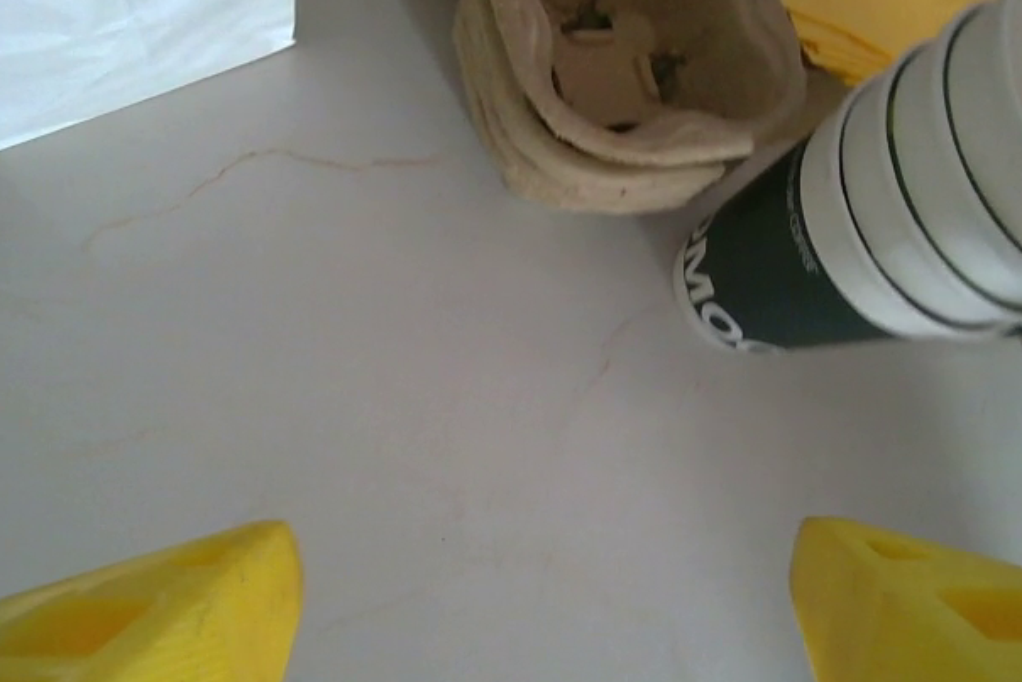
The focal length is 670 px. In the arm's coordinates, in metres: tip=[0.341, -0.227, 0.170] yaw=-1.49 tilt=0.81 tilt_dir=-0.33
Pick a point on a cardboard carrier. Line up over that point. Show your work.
Cardboard carrier: at (625, 55)
Where the gripper would land: (375, 521)
Offset right in the image ≈ 0.080 m
Offset up in the image ≈ 0.174 m
Image right, in the arm's axes = (cos(yaw), sin(yaw)) = (cos(-1.49), sin(-1.49)) = (0.081, -0.997)
Image up, in the arm's axes = (-sin(yaw), cos(yaw)) = (0.997, 0.081)
Move = offset right × image right + offset up × image up = 0.080 × (0.081, -0.997) + 0.174 × (0.997, 0.081) = (0.180, -0.066) m
New position = tip + move = (0.341, -0.227) + (0.180, -0.066) = (0.521, -0.293) m
Distance to move = √(0.180² + (-0.066)²) = 0.192 m
Lined up to begin with (within 0.02 m)? 0.192 ≥ 0.02, so no
